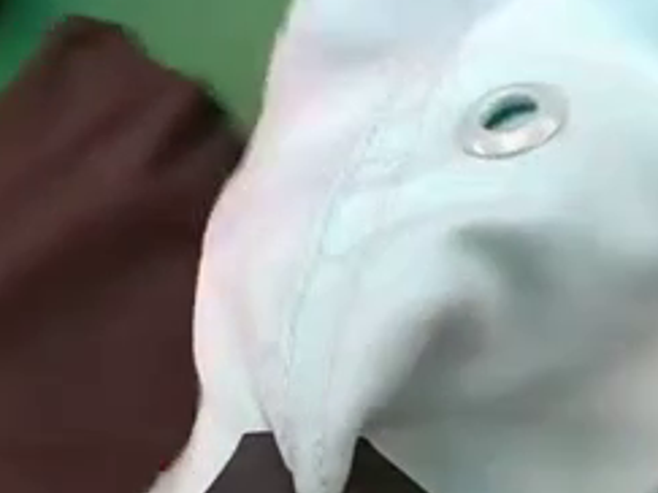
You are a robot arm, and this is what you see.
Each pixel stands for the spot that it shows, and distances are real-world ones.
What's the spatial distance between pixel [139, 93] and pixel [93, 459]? The distance is about 0.159 m.
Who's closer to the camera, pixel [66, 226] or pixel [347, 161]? Pixel [347, 161] is the nearer one.
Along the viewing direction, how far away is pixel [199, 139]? 0.374 m, roughly.
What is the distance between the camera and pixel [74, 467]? Approximately 0.344 m.
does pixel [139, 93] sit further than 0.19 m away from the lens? Yep.
